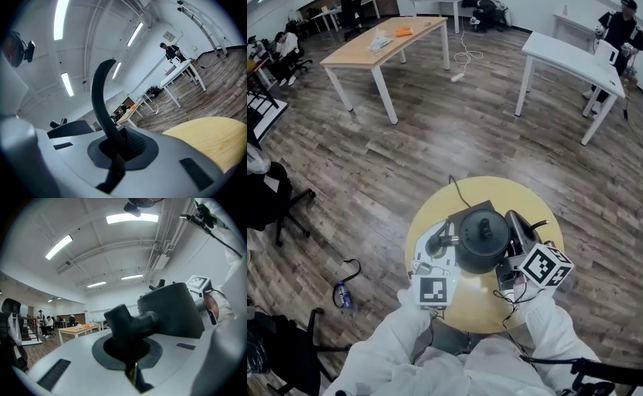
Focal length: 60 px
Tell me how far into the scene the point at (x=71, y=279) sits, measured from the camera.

10.0 feet

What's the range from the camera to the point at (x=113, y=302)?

14.4 feet

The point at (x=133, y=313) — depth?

13.4 feet

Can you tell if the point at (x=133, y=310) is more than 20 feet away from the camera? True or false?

false

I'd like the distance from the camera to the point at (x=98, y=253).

6.7 feet

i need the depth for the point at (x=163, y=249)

5.6 feet

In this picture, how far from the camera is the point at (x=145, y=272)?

11.0 feet

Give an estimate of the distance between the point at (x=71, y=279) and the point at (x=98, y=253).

9.1 feet

